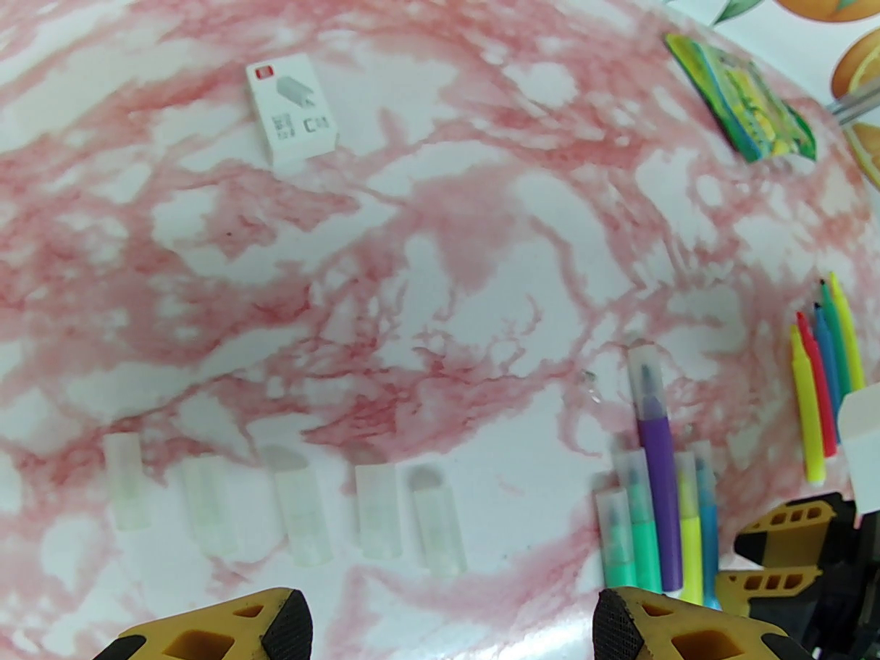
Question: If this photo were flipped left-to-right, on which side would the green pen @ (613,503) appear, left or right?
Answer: Left

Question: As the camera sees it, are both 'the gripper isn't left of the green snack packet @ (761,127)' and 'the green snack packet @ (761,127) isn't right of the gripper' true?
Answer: No

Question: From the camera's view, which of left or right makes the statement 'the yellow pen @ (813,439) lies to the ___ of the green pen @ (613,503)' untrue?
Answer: Left

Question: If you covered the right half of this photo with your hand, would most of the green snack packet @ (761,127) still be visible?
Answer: No

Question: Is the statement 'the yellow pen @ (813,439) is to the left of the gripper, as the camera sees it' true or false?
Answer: False

